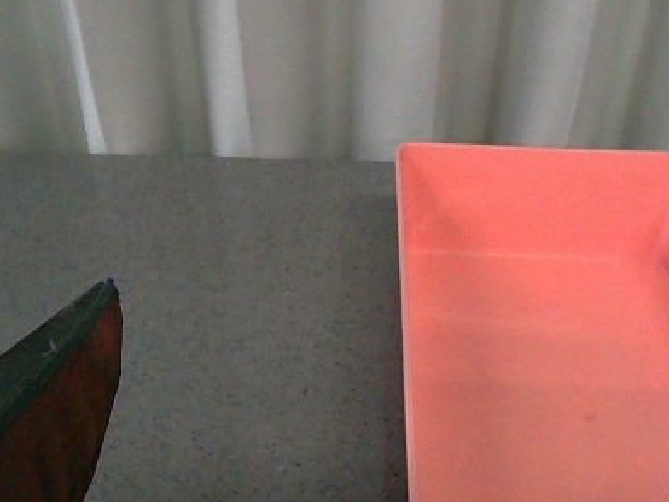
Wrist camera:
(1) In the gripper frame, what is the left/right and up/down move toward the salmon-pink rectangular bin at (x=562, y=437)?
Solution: right by 5.3 inches / down by 11.9 inches
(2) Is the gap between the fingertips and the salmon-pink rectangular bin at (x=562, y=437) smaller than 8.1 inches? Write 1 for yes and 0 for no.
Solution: 0
